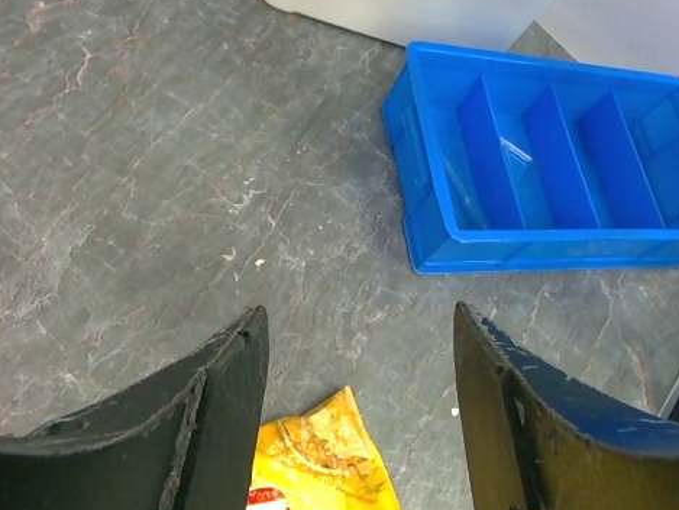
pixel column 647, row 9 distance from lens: 648 millimetres
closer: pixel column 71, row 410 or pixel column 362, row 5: pixel column 71, row 410
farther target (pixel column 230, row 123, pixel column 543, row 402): pixel column 230, row 123
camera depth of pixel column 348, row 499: 412 millimetres
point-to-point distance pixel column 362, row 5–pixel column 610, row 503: 585 millimetres
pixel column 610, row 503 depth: 54 millimetres
